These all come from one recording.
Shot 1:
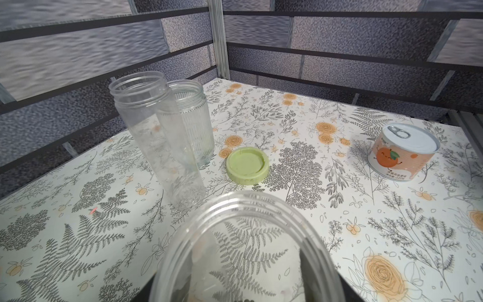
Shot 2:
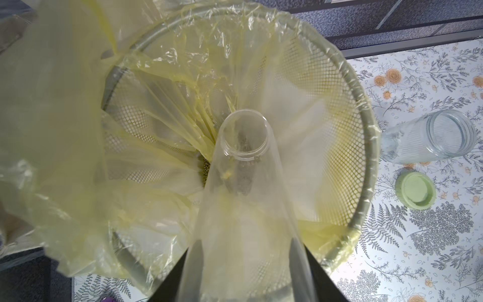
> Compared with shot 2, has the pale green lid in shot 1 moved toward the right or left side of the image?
left
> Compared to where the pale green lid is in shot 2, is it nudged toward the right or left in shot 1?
left
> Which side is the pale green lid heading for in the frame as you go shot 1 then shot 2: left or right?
right
